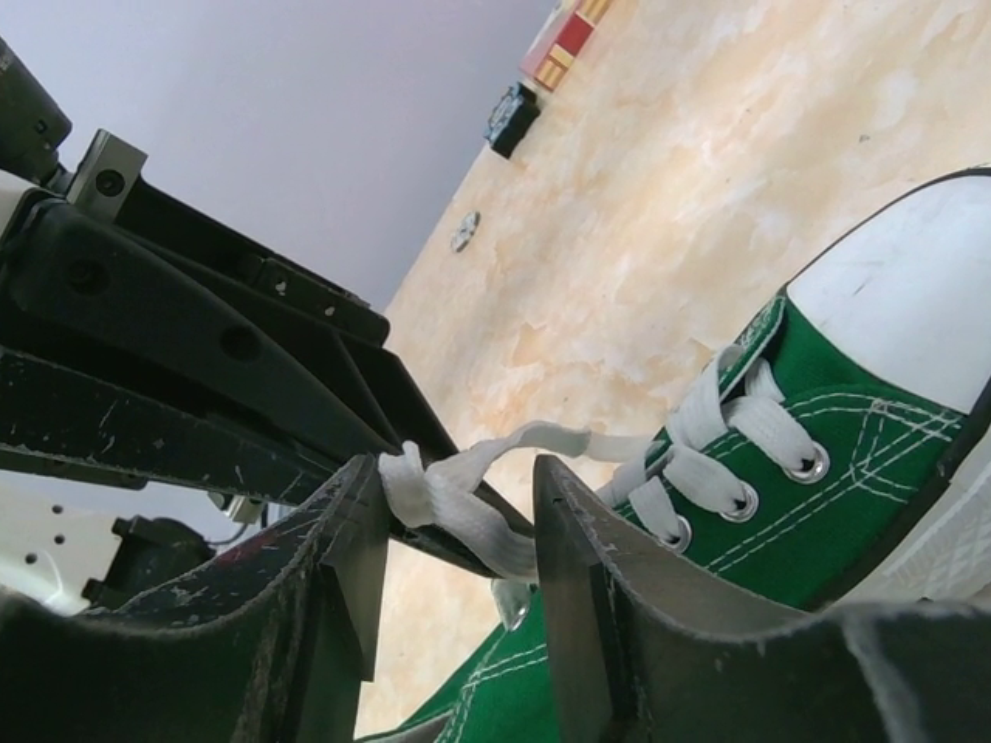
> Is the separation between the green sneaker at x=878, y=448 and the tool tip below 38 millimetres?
No
